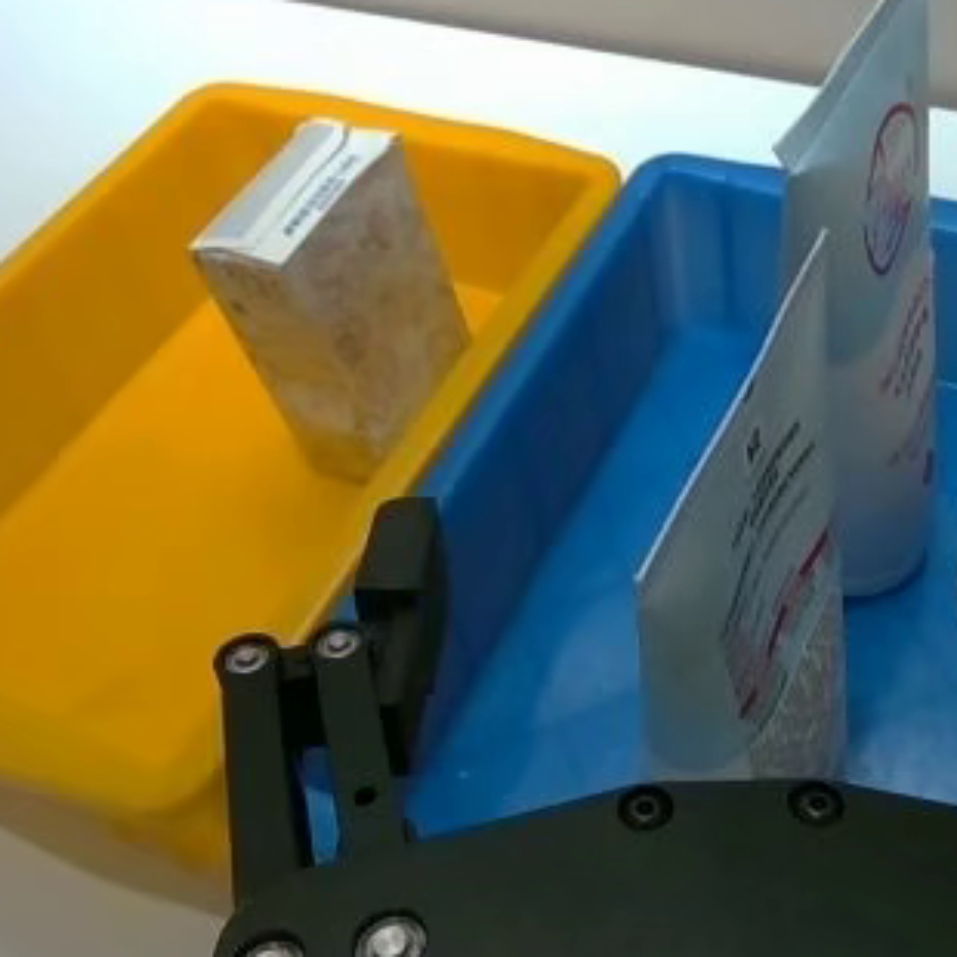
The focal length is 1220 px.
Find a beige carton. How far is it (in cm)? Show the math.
Pixel: (322, 291)
Endpoints: (244, 352), (436, 240)
Span in pixels = √((436 - 244)² + (352 - 240)²) = 222 px
Physical span ≈ 6.9 cm
Distance = focal length × physical span / span in pixels = 1220 × 6.9 / 222 = 37.9 cm
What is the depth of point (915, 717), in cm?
34.1
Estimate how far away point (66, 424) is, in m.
0.43
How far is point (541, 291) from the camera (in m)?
0.36
